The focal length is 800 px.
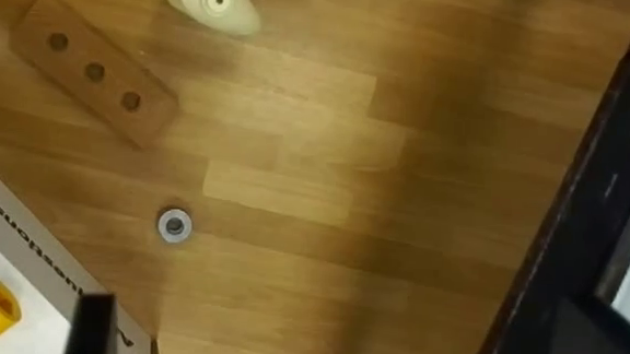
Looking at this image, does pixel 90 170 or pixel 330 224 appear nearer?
pixel 90 170

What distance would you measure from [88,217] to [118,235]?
0.98 inches

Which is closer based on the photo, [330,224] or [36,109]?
[36,109]

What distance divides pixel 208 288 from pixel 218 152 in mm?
101

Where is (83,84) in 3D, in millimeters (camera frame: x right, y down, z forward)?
(-155, -63, 526)

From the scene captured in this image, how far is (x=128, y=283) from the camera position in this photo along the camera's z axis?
563 mm

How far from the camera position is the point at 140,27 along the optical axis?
53.0 centimetres

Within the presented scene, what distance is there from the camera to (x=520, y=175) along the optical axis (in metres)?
0.599

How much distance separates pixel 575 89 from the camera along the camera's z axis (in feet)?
1.946

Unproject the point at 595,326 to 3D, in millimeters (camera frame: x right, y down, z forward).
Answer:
(49, 27, 152)

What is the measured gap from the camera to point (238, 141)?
0.558 meters

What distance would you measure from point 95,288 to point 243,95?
0.170m

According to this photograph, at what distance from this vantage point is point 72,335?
133 mm

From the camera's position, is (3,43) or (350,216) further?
(350,216)

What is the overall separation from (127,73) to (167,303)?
0.551ft

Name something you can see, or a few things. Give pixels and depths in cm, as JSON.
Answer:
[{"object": "counter", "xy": [299, 103], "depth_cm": 56.0}]

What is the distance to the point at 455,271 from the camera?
1.987 feet

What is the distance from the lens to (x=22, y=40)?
51.3cm
